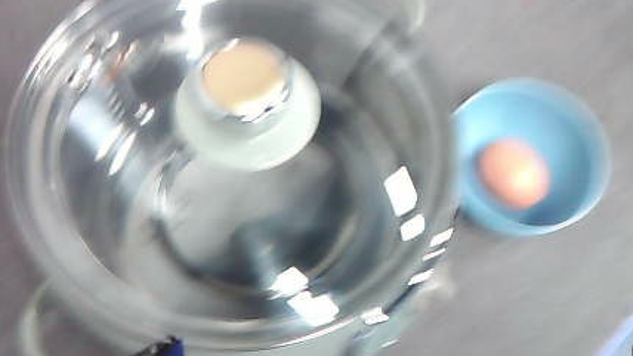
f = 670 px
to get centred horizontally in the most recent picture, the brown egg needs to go left.
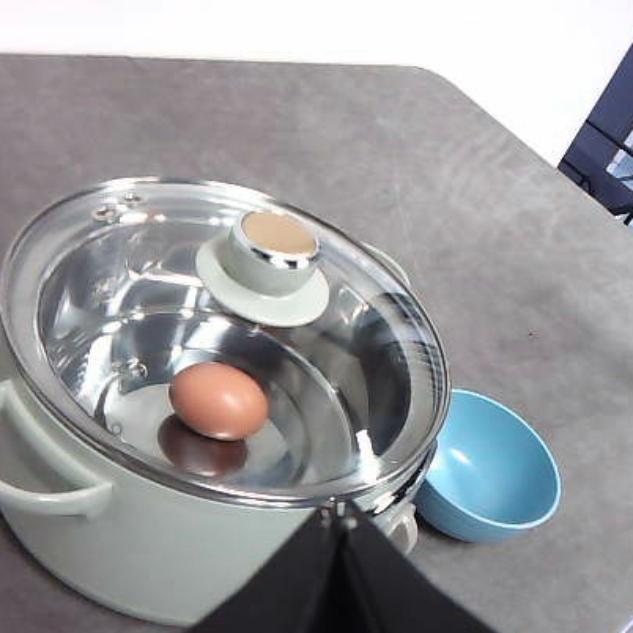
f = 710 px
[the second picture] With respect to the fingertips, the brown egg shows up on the left side of the frame.
